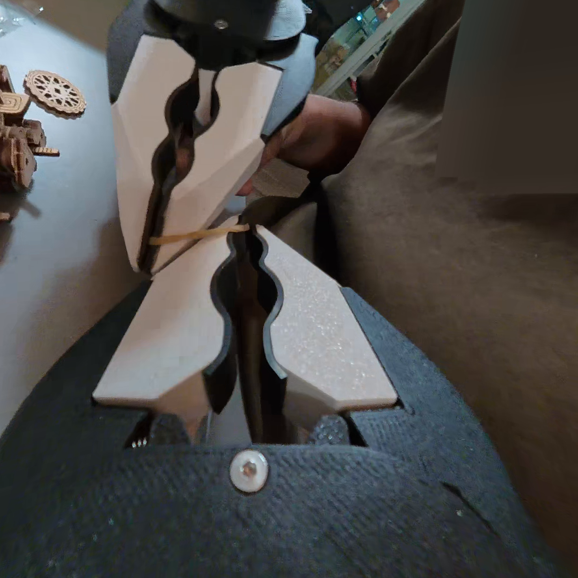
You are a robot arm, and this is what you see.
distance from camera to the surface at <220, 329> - 8.1cm.
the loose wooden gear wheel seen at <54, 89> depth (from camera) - 16.9cm.
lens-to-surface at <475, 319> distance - 14.2cm.
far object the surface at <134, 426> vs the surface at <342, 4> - The surface at <342, 4>.
